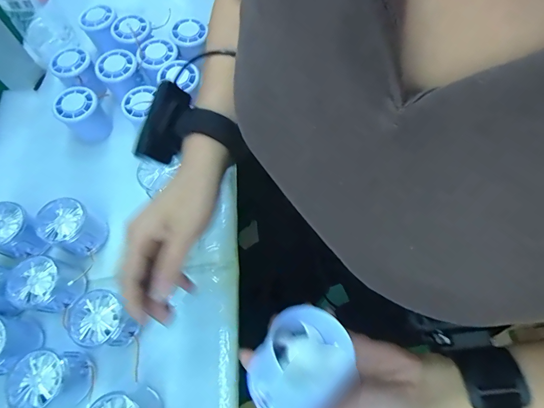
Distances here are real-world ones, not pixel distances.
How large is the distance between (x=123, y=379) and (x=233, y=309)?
0.13 meters

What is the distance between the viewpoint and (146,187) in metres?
0.41

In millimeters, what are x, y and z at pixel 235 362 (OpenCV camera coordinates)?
(-41, 176, 387)

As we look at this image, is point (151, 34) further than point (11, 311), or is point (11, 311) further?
point (151, 34)

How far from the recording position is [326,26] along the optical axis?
145 millimetres

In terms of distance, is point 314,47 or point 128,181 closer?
point 314,47

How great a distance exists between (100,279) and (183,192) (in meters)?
0.25

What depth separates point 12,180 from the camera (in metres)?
0.46

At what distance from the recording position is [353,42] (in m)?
0.14

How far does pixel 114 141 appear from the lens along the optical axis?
501 millimetres

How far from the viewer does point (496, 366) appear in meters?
0.21

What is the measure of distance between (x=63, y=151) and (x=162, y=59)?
0.624ft

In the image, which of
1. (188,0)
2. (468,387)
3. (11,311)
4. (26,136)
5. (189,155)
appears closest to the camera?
(468,387)

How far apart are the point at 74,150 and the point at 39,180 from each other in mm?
61

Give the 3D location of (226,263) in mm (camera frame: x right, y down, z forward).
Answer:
(-56, 73, 425)

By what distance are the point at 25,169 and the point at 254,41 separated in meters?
0.44

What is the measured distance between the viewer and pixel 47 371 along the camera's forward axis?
13.07 inches

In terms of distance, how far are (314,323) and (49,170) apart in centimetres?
43.4

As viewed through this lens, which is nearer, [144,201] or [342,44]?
[342,44]

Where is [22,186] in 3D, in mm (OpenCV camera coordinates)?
(-329, -23, 459)

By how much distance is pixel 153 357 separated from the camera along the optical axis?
0.38 m

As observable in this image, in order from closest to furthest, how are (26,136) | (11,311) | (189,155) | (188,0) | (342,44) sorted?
(342,44) < (189,155) < (11,311) < (26,136) < (188,0)

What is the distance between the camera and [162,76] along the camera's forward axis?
470 mm
